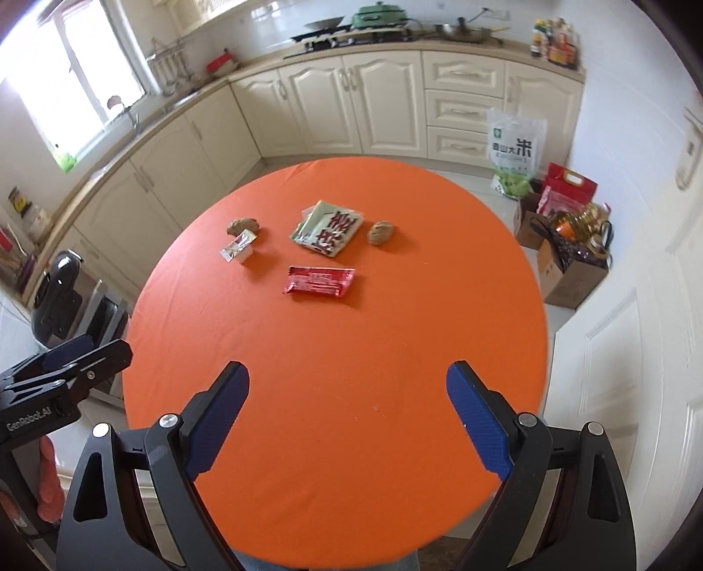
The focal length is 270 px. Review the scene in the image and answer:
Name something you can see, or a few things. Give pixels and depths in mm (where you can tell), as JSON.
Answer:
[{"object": "rice bag", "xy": [516, 152], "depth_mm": 1071}, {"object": "green-and-white packet", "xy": [327, 229], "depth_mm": 330}, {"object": "red wrapper", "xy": [320, 281], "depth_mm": 304}, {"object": "round orange table", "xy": [334, 395], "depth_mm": 238}, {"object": "white door", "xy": [637, 352]}, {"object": "small white packet", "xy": [238, 248], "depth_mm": 346}]

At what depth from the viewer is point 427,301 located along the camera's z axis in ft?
0.88

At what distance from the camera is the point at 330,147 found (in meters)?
1.79

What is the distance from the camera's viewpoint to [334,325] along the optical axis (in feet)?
0.91

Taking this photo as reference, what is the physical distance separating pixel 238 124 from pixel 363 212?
2.09 metres

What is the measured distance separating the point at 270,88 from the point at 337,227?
185.7cm

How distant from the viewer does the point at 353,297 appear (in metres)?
0.29

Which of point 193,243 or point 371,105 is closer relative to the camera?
point 193,243

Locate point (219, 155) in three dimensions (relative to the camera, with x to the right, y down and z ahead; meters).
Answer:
(-0.983, -1.049, 1.752)

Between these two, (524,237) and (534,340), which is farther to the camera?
(524,237)

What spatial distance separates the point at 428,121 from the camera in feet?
4.26

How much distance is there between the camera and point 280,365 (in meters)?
0.27

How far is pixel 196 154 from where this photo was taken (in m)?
1.56

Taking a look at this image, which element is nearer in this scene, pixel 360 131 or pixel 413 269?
pixel 413 269

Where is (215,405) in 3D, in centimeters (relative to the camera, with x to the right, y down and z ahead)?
(-4.5, 3.9, 8.0)

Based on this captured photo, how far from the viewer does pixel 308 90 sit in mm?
1418

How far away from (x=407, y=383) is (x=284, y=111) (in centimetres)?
204.6

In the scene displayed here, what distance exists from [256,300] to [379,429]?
20.4cm
